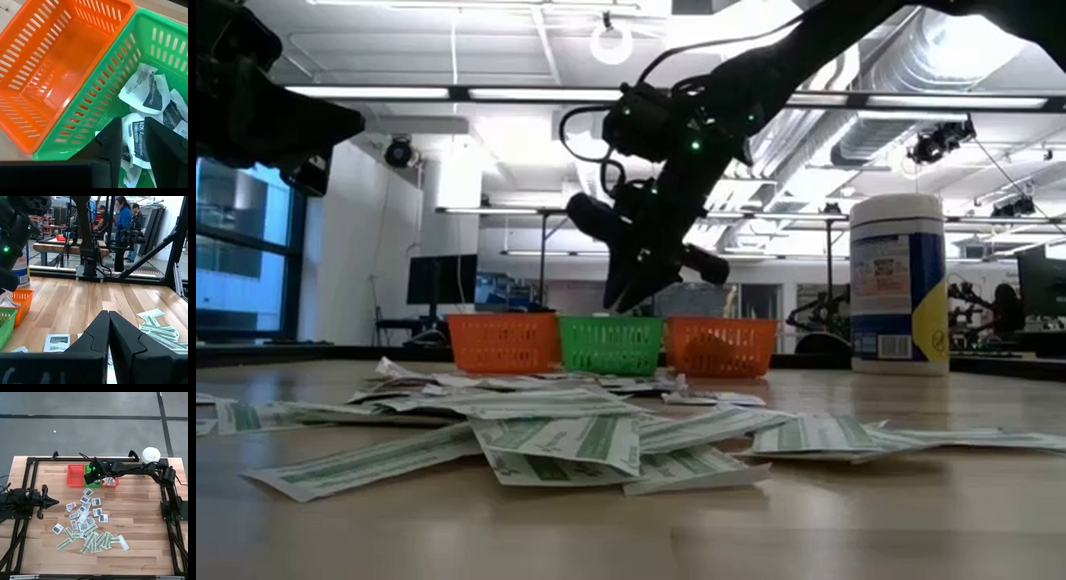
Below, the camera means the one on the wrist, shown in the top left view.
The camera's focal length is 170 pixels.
* **up/down move to align with the white packet seen at (138, 140) (tool frame):** 3.5 cm down
* **camera depth of the white packet seen at (138, 140):** 14.9 cm
